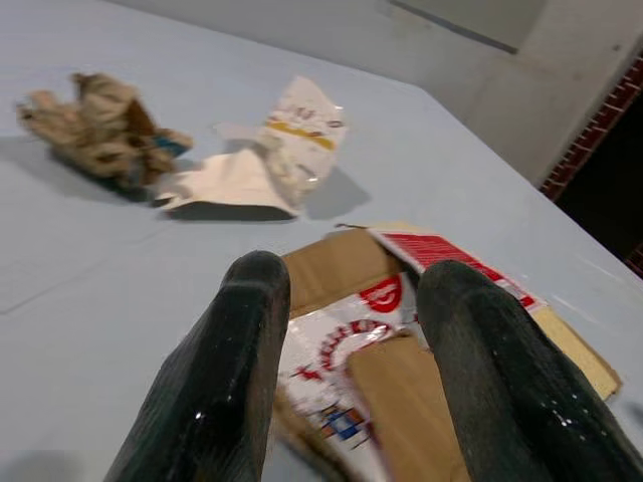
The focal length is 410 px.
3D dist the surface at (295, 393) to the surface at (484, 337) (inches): 3.7
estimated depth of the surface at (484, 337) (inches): 2.8
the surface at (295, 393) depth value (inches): 5.8
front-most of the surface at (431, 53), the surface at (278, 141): surface at (278, 141)
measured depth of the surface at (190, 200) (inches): 9.2
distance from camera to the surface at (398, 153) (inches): 17.8
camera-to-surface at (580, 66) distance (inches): 34.0
